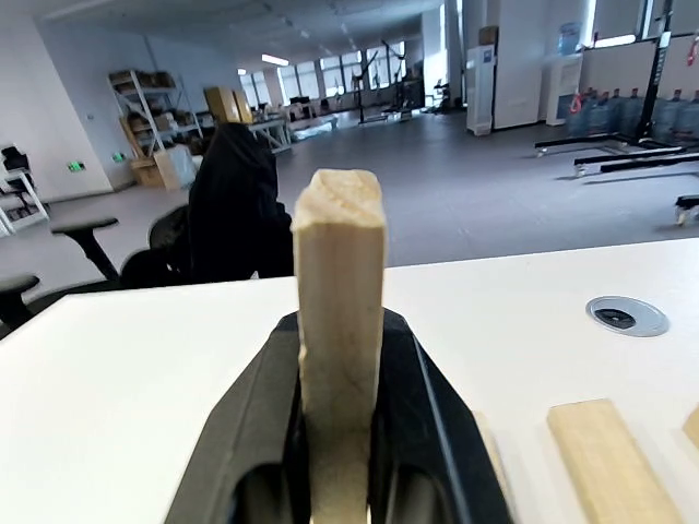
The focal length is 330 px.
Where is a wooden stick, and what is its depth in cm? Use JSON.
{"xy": [619, 490], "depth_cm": 16.0}
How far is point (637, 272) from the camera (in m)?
0.34
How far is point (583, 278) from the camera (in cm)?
35.0
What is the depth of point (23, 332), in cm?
45.0
